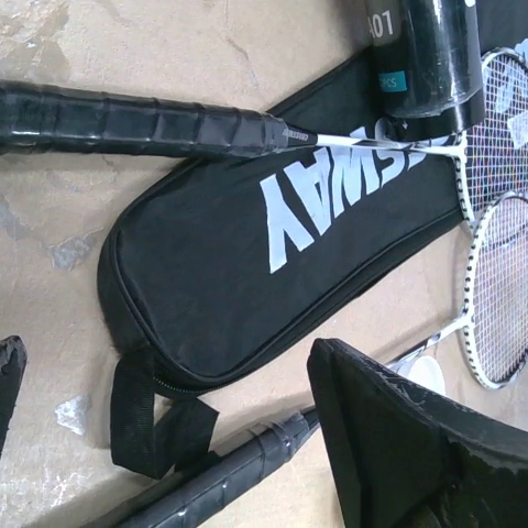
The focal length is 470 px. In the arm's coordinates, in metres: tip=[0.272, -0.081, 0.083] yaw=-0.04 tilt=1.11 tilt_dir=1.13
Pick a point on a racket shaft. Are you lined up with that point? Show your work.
Racket shaft: at (21, 118)
Spot straight below the gripper: (78, 344)
Offset right in the image ≈ -0.040 m
Offset up in the image ≈ 0.078 m
Image right, in the arm's axes = (cos(yaw), sin(yaw)) = (cos(-0.04), sin(-0.04)) = (0.999, -0.040)
Image up, in the arm's axes = (-sin(yaw), cos(yaw)) = (0.040, 0.999)
Move = offset right * image right + offset up * image up = -0.040 * (0.999, -0.040) + 0.078 * (0.040, 0.999) = (-0.037, 0.080) m
Goal = tip + move = (0.272, -0.081) + (-0.037, 0.080) = (0.235, -0.001) m
Distance to move = sqrt((-0.037)^2 + 0.080^2) = 0.088 m
Lined up (within 0.02 m)? 0.088 >= 0.02, so no
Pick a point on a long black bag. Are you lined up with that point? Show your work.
Long black bag: at (254, 241)
Spot straight below the gripper: (78, 344)
Offset right in the image ≈ 0.096 m
Offset up in the image ≈ 0.056 m
Image right, in the arm's axes = (cos(yaw), sin(yaw)) = (cos(-0.04), sin(-0.04)) = (0.999, -0.040)
Image up, in the arm's axes = (-sin(yaw), cos(yaw)) = (0.040, 0.999)
Move = offset right * image right + offset up * image up = 0.096 * (0.999, -0.040) + 0.056 * (0.040, 0.999) = (0.098, 0.052) m
Goal = tip + move = (0.272, -0.081) + (0.098, 0.052) = (0.370, -0.029) m
Distance to move = sqrt(0.098^2 + 0.052^2) = 0.111 m
Lined up (within 0.02 m)? 0.111 >= 0.02, so no
